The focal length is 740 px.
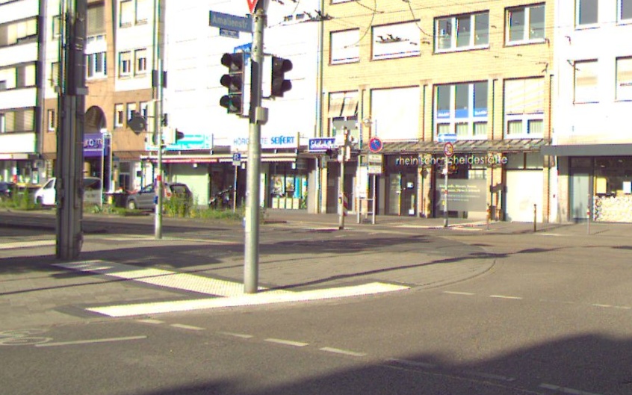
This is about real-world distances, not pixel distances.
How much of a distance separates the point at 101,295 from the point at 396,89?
28711 millimetres

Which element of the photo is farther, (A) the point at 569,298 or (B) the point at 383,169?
(B) the point at 383,169

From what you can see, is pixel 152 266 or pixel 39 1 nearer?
pixel 152 266

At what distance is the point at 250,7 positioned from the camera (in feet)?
33.0

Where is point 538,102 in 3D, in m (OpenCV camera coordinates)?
(9.85, -4.01, 31.58)

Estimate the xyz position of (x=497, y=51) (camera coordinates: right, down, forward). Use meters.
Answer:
(8.31, -6.36, 32.71)

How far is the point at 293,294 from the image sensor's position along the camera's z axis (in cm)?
952

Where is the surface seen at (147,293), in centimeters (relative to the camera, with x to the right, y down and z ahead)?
(-205, 114, 931)

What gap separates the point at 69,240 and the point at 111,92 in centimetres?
3912

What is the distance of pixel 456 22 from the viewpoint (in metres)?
38.2

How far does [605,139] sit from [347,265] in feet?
63.8

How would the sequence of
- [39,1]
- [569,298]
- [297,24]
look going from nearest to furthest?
[569,298]
[297,24]
[39,1]

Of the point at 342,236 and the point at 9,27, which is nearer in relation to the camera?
the point at 342,236

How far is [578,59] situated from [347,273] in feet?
75.4

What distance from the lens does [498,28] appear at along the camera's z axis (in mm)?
32679

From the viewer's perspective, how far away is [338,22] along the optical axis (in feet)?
127

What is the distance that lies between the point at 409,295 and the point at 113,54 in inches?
1775

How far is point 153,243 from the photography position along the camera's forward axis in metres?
14.5

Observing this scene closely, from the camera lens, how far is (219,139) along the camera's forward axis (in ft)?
147

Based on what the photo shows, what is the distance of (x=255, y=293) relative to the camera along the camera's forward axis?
946 cm

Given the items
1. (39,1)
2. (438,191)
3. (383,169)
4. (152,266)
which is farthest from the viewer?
(39,1)

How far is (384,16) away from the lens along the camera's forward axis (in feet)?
121

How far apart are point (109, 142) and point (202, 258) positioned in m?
40.1
